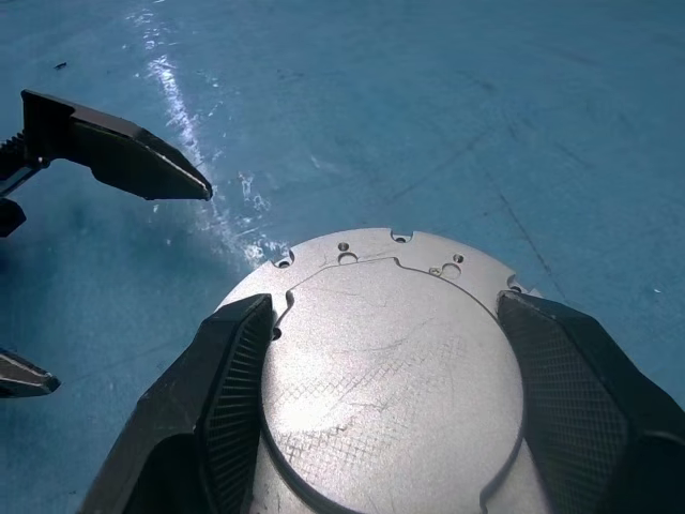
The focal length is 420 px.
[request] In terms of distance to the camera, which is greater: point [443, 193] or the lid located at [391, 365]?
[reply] It would be point [443, 193].
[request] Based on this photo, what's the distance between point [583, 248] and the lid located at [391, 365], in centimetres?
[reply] Around 13.7cm.
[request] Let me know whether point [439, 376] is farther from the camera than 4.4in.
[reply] No
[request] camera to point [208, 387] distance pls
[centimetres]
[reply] It's 6.7cm away.
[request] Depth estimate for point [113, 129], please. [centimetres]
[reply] About 15.4cm.
